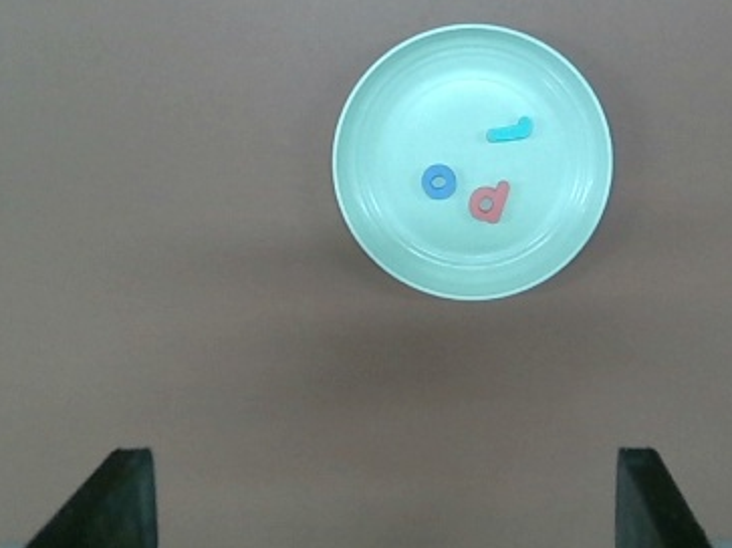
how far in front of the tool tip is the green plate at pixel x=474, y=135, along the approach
414 mm
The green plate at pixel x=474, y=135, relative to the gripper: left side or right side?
right
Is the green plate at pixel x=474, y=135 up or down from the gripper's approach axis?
up
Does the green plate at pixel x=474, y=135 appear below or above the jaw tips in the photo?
above
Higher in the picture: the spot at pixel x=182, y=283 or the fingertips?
the spot at pixel x=182, y=283
